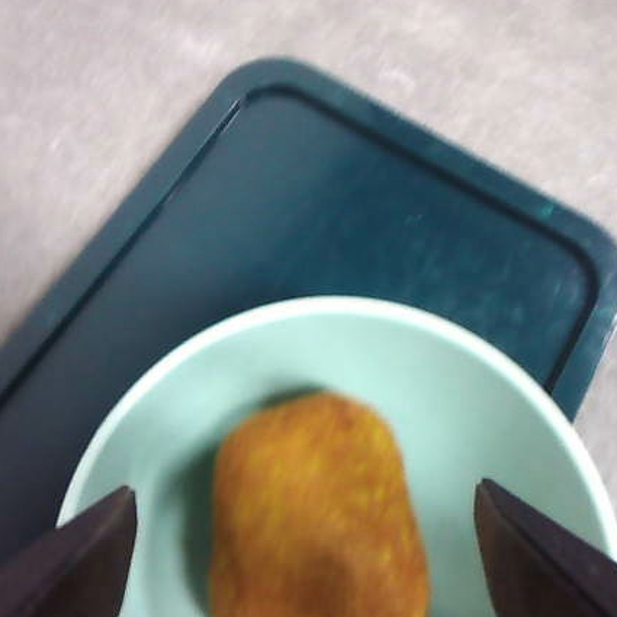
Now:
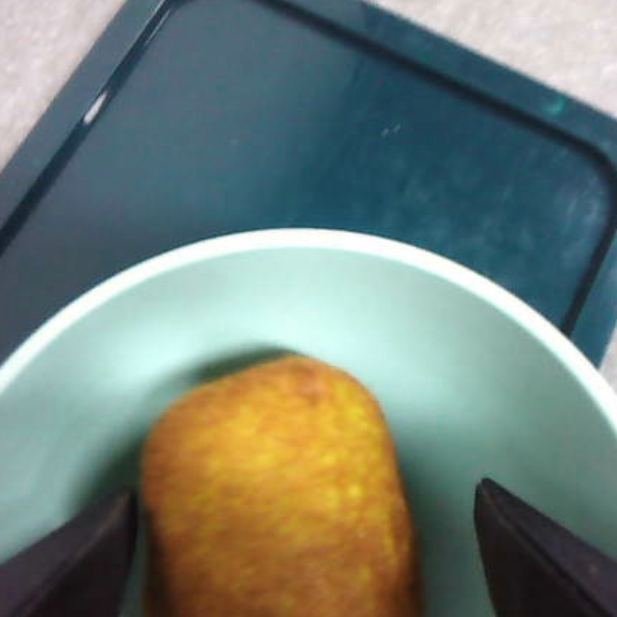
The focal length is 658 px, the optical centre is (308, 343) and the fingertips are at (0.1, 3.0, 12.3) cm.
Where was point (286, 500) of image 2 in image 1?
[329, 499]
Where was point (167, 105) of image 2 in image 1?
[236, 186]
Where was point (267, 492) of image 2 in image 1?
[315, 493]
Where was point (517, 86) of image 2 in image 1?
[517, 192]
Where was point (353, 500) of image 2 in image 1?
[379, 499]
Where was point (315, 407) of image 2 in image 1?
[350, 431]
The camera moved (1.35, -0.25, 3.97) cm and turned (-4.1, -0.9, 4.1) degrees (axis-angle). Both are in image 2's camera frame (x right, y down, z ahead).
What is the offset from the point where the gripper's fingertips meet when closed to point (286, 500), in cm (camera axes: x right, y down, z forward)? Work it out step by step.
In image 1: (329, 499)
Lens distortion: small
Without the rotation = (329, 499) rotated by (4.1, 0.9, -4.1) degrees = (348, 448)
Shift in x = 348 - 286 = 62 px
Pixels from centre = 348 - 308 = 40 px
Depth = (focal length × move right - pixels from centre × move ahead) / shift = (658 × 1.35 - 40 × 3.97) / 62 = (888.3 - 158.8) / 62 = 729.5 / 62 = 11.8 cm
Right of the camera = (x - centre x) × depth / focal length = (286 - 308) × 11.8 / 658 = -0.4 cm
Down from the camera = (y - centre y) × depth / focal length = (500 - 343) × 11.8 / 658 = 2.8 cm
Offset = (right, down, depth) - fingertips = (-0.4, 2.8, 11.8) - (0.1, 3.0, 12.3) = (-0.5, -0.2, -0.5) cm
Is that point where the fingertips would close? yes
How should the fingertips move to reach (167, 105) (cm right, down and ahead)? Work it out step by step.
In image 1: (236, 186)
Lens distortion: small
Without the rotation = (236, 186) rotated by (4.1, 0.9, -4.1) degrees = (232, 141)
Shift in x = 232 - 167 = 65 px
Pixels from centre = 232 - 308 = -76 px
Depth = (focal length × move right - pixels from centre × move ahead) / shift = (658 × 1.35 - (-76) × 3.97) / 65 = (888.3 - (-301.72)) / 65 = 1190.02 / 65 = 18.3 cm
Right of the camera = (x - centre x) × depth / focal length = (167 - 308) × 18.3 / 658 = -3.9 cm
Down from the camera = (y - centre y) × depth / focal length = (105 - 343) × 18.3 / 658 = -6.6 cm
Offset = (right, down, depth) - fingertips = (-3.9, -6.6, 18.3) - (0.1, 3.0, 12.3) = (-4.0, -9.6, 6.0) cm
Is that point where the fingertips would close? no
